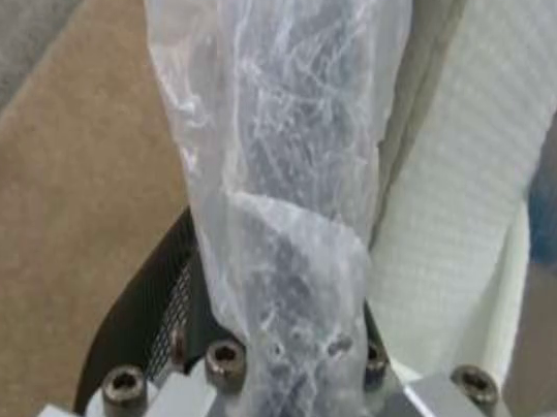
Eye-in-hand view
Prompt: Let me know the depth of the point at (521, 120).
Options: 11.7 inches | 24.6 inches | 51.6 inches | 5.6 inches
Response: 5.6 inches

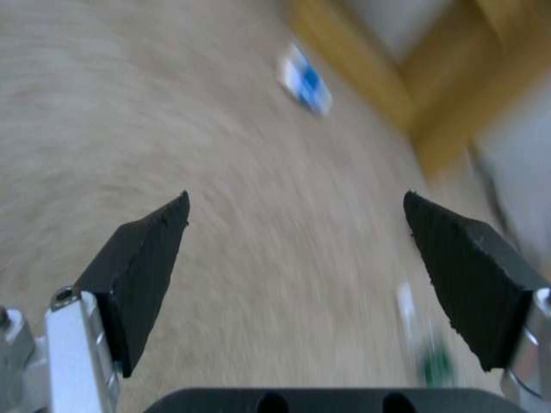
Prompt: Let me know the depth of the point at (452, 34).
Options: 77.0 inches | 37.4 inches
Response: 37.4 inches

